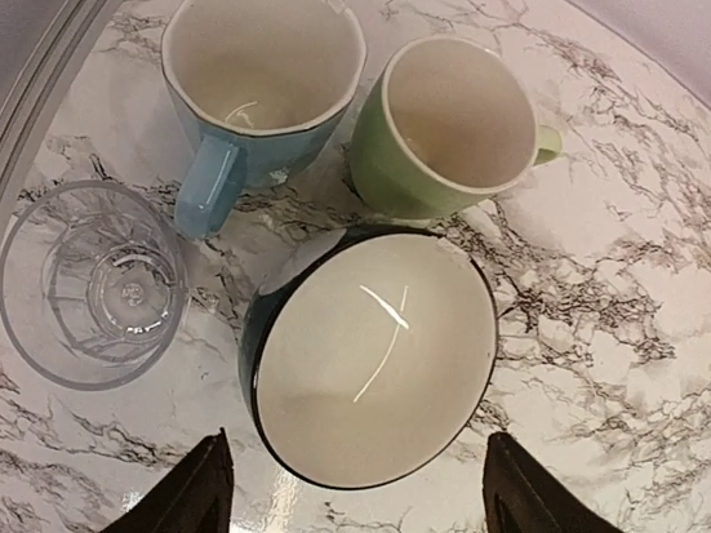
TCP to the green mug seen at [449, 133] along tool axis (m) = 0.192
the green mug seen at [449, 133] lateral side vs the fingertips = right
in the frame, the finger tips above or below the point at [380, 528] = above
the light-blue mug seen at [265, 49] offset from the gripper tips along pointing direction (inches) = 6.5
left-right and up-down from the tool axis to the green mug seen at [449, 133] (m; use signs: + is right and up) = [0.057, 0.035]
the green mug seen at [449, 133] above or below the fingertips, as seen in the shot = above
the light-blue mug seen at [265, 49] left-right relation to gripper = left
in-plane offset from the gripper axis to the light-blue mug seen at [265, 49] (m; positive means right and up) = [-0.046, 0.086]
